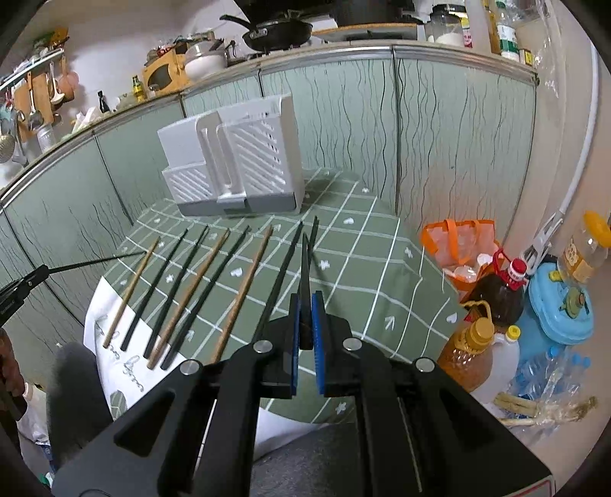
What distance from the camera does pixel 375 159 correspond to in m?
0.690

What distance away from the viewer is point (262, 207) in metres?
0.376

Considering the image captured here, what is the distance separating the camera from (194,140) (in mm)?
324

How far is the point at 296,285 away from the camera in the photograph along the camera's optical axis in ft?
0.863

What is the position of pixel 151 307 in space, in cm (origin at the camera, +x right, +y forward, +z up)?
(-20.5, 26.0, -8.5)

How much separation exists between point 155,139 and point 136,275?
0.773m

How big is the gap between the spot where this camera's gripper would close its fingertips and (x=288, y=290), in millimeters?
132

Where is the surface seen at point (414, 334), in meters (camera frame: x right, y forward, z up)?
(0.121, 0.223, -0.098)

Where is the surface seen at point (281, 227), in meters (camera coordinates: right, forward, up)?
(-0.033, 0.353, 0.025)

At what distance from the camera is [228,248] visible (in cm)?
33.2

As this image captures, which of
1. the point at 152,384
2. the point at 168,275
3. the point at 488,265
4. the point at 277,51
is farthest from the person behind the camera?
the point at 277,51

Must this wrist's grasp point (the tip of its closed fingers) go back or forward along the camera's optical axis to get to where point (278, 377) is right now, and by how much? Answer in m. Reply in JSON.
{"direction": "back", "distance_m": 0.061}

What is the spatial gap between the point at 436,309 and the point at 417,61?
609 millimetres

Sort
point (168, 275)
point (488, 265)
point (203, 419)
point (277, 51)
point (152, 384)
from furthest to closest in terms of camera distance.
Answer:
1. point (277, 51)
2. point (488, 265)
3. point (168, 275)
4. point (152, 384)
5. point (203, 419)

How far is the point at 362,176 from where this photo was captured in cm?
74.6

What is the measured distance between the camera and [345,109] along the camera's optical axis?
62.3 centimetres

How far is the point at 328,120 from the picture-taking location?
0.670 metres

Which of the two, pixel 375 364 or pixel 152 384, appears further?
pixel 152 384

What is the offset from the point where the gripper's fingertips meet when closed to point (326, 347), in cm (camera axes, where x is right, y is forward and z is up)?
(0.8, -4.7, -0.2)

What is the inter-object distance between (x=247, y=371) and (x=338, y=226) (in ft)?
0.953

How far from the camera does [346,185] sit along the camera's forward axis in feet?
1.425

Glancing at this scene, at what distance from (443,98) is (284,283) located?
0.625m

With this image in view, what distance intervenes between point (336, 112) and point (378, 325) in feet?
2.144

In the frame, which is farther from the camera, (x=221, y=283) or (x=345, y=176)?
(x=345, y=176)

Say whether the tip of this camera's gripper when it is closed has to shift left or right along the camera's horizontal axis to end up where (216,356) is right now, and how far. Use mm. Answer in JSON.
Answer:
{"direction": "left", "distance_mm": 87}

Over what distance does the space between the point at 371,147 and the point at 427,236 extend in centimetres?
32.2

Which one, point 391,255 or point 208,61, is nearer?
point 391,255
